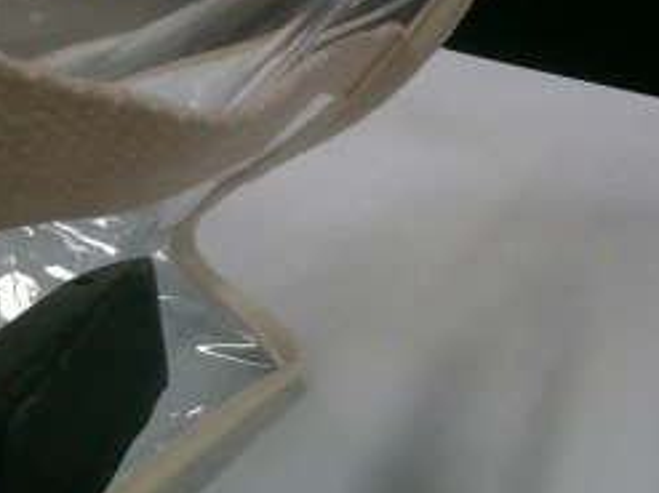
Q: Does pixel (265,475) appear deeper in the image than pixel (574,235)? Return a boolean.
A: false
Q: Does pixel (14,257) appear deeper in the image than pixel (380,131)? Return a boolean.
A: false
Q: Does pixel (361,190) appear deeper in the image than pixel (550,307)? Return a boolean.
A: true
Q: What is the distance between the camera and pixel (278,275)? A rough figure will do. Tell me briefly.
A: Approximately 10in.
